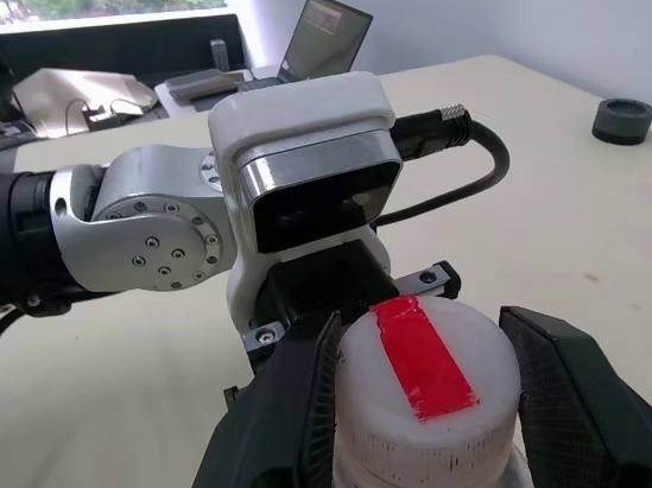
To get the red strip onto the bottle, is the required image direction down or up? Down
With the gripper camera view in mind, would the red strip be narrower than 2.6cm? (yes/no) Yes
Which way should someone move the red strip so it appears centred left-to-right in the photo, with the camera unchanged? Left
